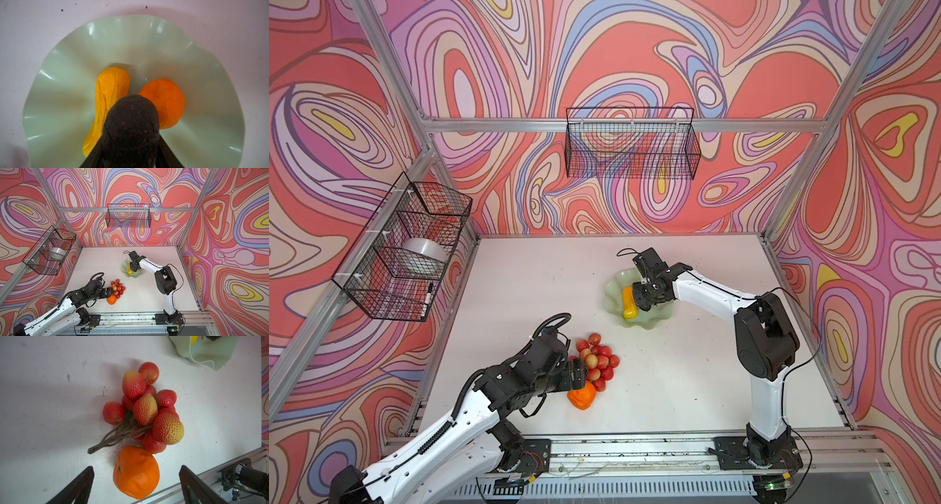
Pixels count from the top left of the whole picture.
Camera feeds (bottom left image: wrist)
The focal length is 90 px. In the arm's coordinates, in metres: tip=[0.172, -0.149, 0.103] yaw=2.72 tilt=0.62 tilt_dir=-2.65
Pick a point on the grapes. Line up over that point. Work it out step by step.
Grapes: pixel (145, 409)
Going straight down, the gripper lands at: (114, 447)
Gap right in the image ≈ 0.025 m
Gap up in the image ≈ 0.063 m
Image right, in the arm's axes = (cos(yaw), sin(yaw)) = (cos(2.72), sin(2.72)) = (-0.912, 0.409)
Image up, in the arm's axes = (-sin(yaw), cos(yaw)) = (-0.409, -0.912)
Move = gap right · image right + gap up · image up = 0.025 · (-0.912, 0.409) + 0.063 · (-0.409, -0.912) = (-0.049, -0.047) m
Goal = tip + move = (0.172, -0.149) + (-0.049, -0.047) = (0.123, -0.196) m
Distance to move = √((-0.049)² + (-0.047)²) = 0.068 m
Lined up before moving (within 0.02 m)? 0.068 ≥ 0.02, so no
